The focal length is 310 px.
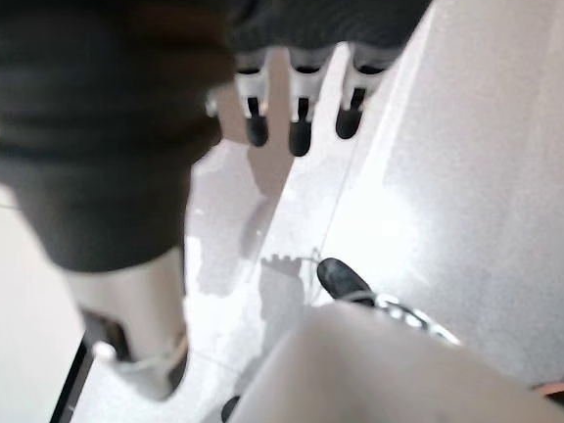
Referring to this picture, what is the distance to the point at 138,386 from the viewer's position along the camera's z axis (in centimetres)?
16.4

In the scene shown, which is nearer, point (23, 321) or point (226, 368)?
point (23, 321)

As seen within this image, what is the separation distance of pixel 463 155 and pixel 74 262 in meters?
0.784

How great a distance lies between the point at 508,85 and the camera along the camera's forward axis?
747 mm

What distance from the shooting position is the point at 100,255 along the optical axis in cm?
11.1

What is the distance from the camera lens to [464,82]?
0.764 m

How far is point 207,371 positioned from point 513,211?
0.734 metres

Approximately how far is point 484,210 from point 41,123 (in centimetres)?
76.9

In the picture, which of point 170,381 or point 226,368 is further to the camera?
point 226,368

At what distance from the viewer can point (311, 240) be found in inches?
27.12

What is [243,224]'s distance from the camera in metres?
0.718

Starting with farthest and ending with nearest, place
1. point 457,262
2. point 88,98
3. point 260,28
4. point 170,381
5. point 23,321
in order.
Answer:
point 457,262, point 23,321, point 170,381, point 260,28, point 88,98

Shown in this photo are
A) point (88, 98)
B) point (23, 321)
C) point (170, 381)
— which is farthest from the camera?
point (23, 321)

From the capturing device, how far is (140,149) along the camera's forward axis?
95 millimetres

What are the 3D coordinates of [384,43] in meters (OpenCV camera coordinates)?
(0.042, -0.070, 0.134)

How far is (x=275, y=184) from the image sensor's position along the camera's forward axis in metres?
0.732

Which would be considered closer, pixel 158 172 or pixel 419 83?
pixel 158 172

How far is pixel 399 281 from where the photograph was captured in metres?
0.649

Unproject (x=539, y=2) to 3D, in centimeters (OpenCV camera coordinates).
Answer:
(61.5, -50.2, 78.8)

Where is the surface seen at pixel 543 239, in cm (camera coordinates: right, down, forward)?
(51.6, 5.6, 65.1)

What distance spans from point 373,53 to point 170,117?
0.100m

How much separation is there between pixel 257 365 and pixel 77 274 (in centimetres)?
62.6

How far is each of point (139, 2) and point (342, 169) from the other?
2.239 ft
